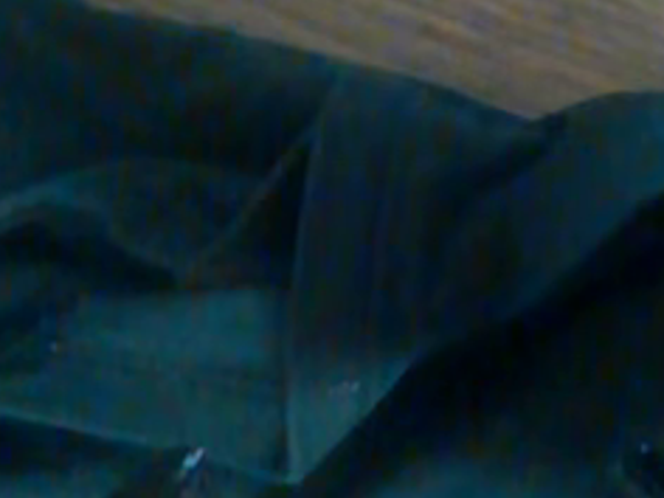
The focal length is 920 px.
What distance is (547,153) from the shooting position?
0.448 ft

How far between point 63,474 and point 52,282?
3.2cm

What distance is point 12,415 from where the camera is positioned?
0.528 ft

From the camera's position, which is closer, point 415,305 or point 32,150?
point 415,305

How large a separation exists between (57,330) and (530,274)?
7.9 centimetres

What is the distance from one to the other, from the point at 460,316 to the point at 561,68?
2.03 inches

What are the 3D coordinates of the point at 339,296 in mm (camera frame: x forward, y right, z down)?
(143, 1, 7)

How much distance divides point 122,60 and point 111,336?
4.8cm

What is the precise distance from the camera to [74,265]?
0.160m

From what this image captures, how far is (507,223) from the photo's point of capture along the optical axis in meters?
0.137

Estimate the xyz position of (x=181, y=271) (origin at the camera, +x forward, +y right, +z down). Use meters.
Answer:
(0.155, -0.024, 0.003)

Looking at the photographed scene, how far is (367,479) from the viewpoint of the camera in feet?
0.488

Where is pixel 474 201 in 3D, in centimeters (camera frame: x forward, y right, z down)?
(13.9, 2.2, -0.7)

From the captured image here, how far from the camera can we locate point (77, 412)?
0.158 metres

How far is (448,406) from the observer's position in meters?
0.145

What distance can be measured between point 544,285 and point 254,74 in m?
0.061

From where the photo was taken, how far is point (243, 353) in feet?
0.498

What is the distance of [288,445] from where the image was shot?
150 mm

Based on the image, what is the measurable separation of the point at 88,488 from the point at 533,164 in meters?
0.092
